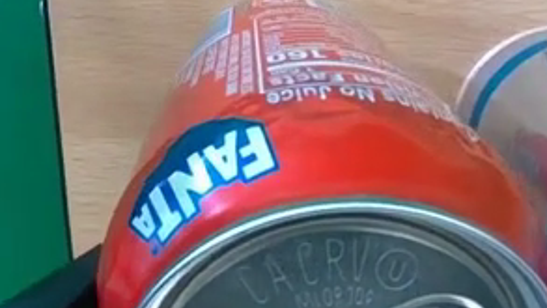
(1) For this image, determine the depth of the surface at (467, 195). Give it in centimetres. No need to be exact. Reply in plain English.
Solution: Looks like 7 centimeters.
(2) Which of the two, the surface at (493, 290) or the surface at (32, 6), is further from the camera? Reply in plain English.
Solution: The surface at (32, 6) is farther.
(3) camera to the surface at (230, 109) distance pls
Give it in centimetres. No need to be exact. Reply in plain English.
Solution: I'd say 8 centimeters.
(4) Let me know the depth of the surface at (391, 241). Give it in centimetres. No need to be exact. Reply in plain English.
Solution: About 7 centimeters from the camera.
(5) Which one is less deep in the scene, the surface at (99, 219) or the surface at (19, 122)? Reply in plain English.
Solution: Pretty sure it's the surface at (99, 219).
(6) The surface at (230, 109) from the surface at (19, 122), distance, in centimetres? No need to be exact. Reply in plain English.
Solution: It's about 17 centimeters.
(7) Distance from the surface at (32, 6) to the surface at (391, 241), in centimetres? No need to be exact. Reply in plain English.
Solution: Close to 19 centimeters.
